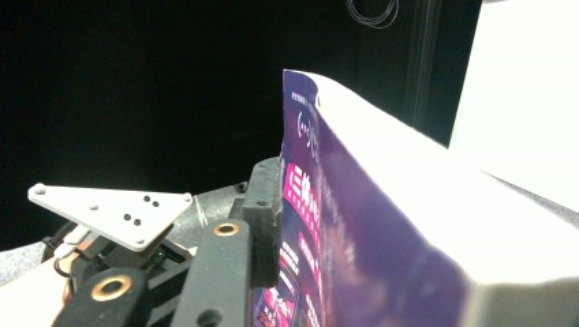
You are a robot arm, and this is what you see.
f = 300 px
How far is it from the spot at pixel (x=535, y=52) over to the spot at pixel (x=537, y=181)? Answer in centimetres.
Somewhere around 55.7 cm.

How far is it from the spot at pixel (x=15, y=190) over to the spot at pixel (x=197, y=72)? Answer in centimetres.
Somewhere around 78.0 cm.

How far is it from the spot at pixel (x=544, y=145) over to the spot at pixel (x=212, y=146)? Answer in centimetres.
Somewhere around 143.1 cm.

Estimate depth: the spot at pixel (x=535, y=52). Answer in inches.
Around 46.7 in.

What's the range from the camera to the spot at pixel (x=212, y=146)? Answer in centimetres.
It's 134.0 cm away.

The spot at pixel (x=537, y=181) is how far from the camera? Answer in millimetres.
Around 1312 mm.

